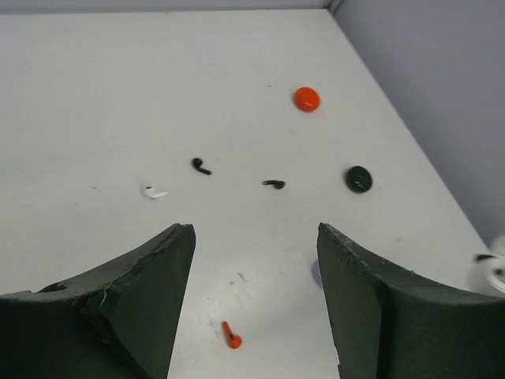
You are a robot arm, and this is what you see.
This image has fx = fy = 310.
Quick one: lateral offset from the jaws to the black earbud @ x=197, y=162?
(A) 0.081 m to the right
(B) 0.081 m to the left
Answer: (B) 0.081 m to the left
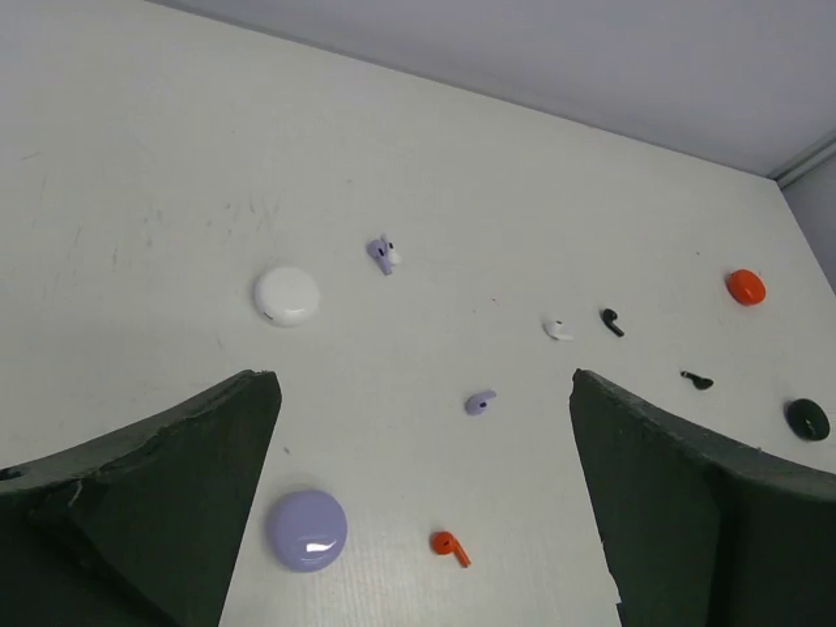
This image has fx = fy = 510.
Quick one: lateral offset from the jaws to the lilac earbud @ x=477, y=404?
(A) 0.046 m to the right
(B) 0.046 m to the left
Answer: (A) 0.046 m to the right
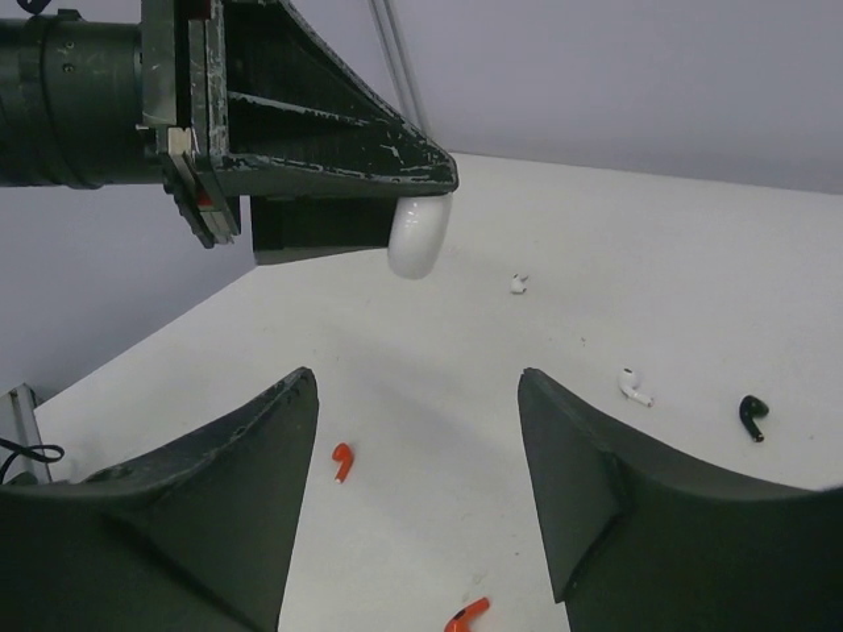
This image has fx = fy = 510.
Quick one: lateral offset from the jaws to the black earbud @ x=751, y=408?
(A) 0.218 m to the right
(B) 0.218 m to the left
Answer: (A) 0.218 m to the right
